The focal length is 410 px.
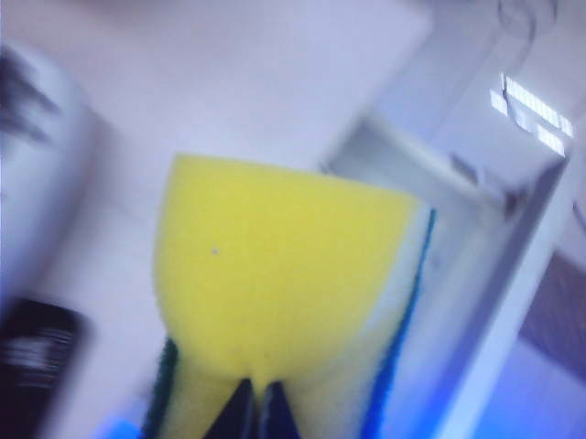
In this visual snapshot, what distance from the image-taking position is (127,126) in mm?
268

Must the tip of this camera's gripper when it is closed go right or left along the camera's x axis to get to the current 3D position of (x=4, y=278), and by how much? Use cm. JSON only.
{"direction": "left", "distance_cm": 12.6}

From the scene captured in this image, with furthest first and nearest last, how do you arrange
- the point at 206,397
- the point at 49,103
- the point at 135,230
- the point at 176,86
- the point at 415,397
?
1. the point at 415,397
2. the point at 176,86
3. the point at 135,230
4. the point at 49,103
5. the point at 206,397

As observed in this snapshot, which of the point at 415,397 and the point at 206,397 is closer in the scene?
the point at 206,397

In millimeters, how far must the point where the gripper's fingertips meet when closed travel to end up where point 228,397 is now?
7

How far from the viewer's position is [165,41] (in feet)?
0.967

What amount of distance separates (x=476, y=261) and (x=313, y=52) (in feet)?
0.771

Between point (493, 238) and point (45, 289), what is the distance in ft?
1.181

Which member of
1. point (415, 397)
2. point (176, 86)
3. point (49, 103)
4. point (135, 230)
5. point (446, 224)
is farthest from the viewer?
point (446, 224)

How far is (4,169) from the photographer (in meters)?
0.187

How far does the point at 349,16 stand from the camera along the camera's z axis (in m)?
0.339

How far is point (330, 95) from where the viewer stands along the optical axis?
31.0 centimetres

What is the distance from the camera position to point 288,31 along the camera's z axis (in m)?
0.321

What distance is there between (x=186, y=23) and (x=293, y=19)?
8.2 centimetres

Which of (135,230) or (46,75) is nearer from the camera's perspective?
(46,75)

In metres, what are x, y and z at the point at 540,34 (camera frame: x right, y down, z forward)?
(0.790, -0.616, 1.374)

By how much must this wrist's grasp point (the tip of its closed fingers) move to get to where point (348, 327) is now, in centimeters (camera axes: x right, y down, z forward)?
(2.1, -1.2, 0.4)

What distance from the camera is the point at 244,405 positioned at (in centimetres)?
8.4

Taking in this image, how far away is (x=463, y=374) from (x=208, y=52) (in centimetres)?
29.0

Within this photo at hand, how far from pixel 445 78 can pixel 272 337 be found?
129.6 centimetres

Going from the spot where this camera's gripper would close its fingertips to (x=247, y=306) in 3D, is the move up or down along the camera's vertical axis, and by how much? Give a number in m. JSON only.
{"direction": "up", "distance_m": 0.018}

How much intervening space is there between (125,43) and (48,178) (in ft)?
0.435

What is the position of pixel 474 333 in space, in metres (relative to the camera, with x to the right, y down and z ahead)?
(0.130, 0.084, 0.312)

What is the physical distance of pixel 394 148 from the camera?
1.461ft

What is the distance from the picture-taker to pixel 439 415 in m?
0.283

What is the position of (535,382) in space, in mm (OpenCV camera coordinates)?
(525, 364, 936)
